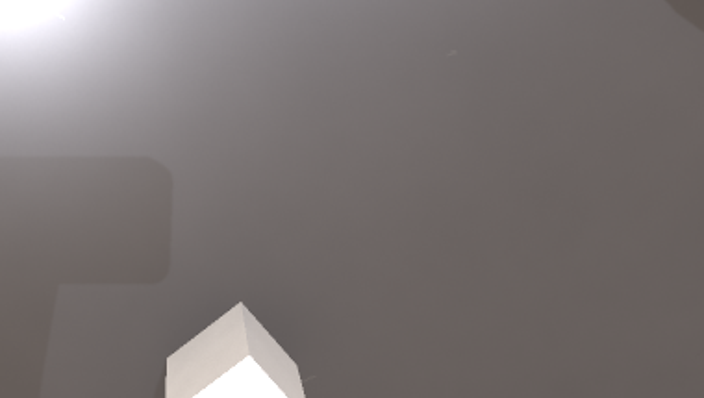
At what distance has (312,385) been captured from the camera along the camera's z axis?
29.5 centimetres

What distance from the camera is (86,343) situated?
0.917ft

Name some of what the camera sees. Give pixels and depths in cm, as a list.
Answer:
- block (236, 395): 25.0 cm

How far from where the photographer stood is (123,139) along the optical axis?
266 mm

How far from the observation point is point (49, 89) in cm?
25.9

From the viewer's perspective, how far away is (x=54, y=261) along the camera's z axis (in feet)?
0.890

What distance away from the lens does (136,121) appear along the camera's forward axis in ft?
0.869
